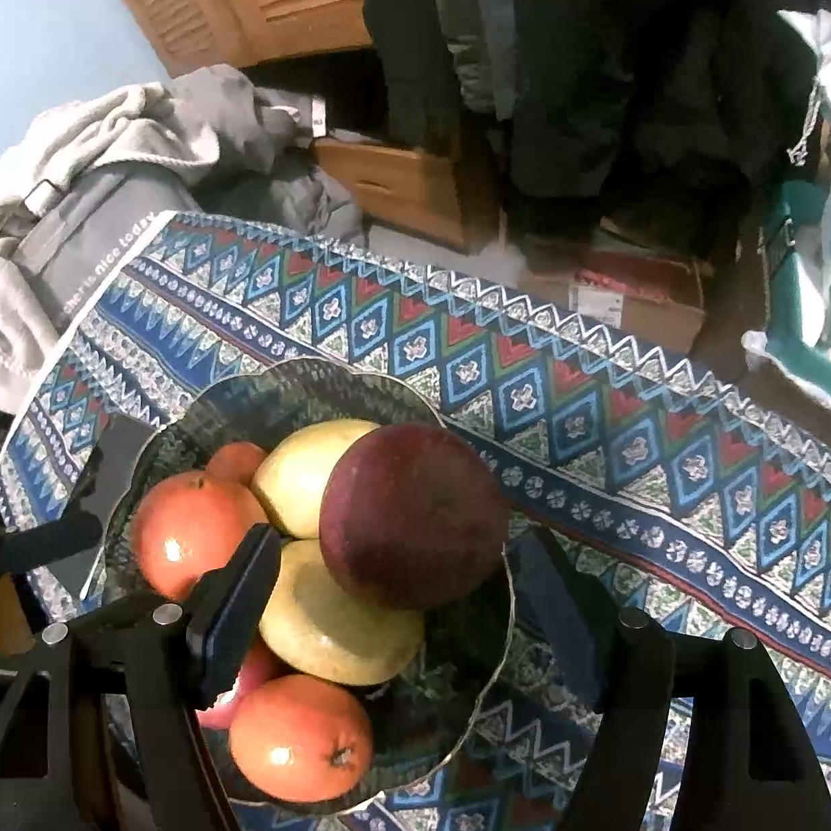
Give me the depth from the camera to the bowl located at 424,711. About 17.1 cm from the camera.
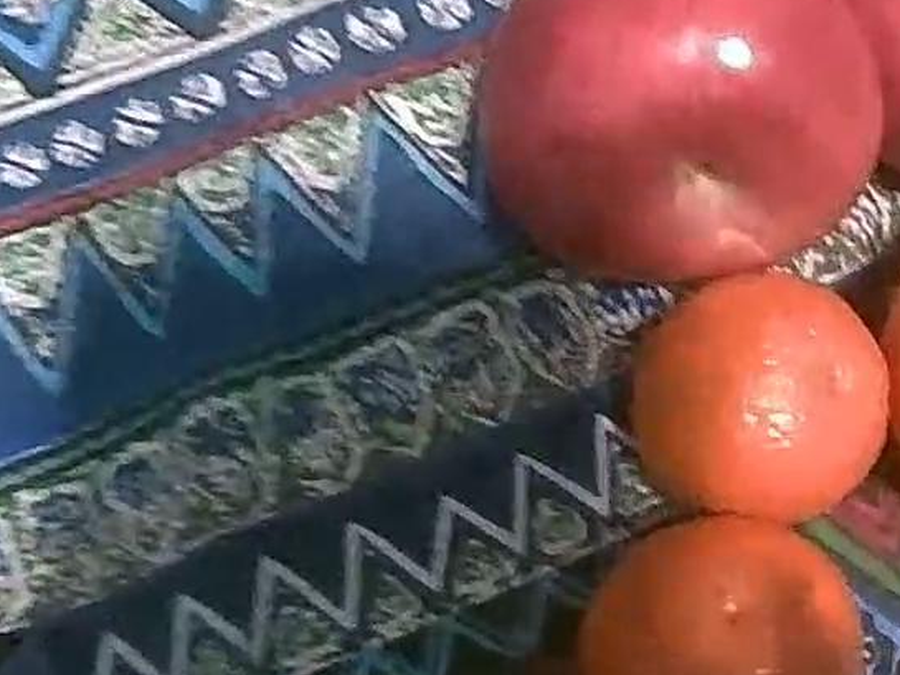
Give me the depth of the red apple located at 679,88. About 15.3 cm from the camera.
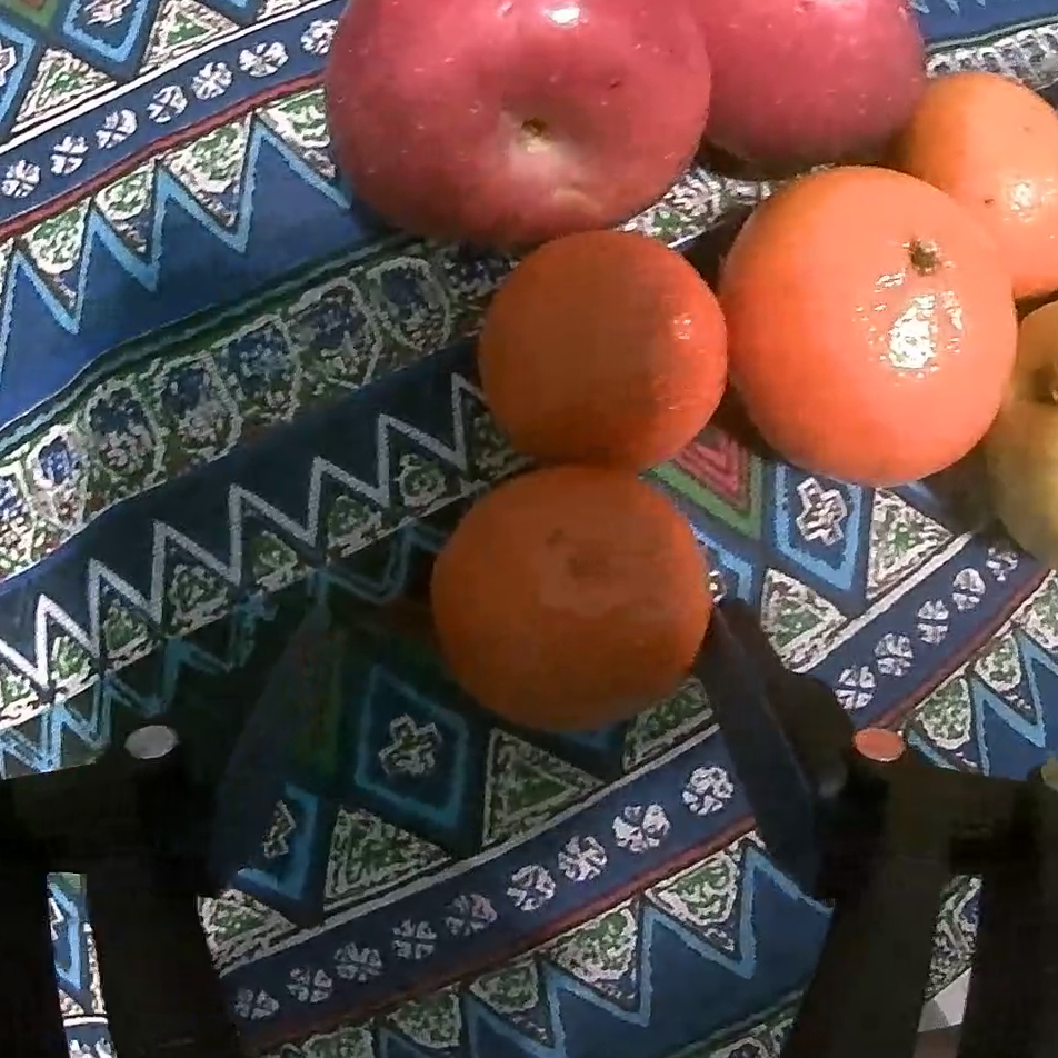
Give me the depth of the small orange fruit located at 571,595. About 9.9 cm from the camera.
